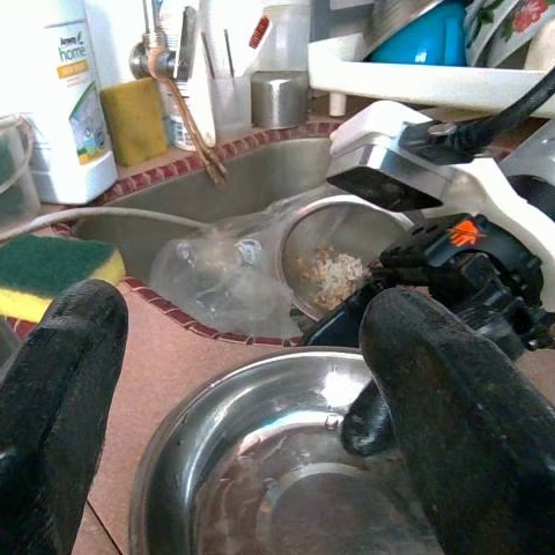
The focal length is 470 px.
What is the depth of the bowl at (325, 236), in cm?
57.7
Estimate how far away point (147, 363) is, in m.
0.259
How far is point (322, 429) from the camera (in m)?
0.202
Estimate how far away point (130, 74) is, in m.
0.553
